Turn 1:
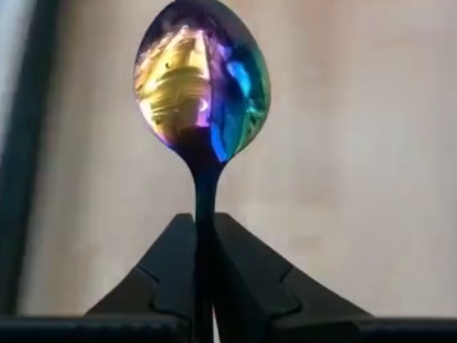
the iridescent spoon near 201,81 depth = 9.5 cm
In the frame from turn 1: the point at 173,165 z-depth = 19.1 cm
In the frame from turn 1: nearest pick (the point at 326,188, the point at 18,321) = the point at 18,321
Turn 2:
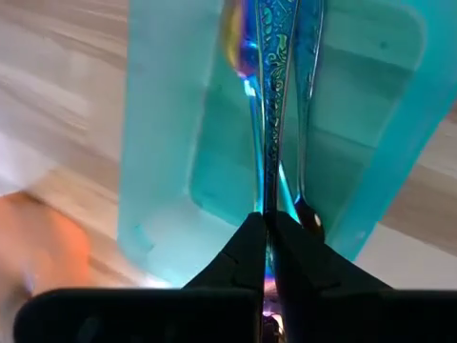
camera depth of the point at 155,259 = 29.6 cm
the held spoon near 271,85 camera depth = 11.3 cm
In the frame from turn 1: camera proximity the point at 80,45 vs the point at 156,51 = the point at 156,51
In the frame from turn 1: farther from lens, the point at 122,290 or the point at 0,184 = the point at 0,184
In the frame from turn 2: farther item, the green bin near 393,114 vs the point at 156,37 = the point at 156,37
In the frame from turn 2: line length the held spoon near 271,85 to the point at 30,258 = 26.8 cm
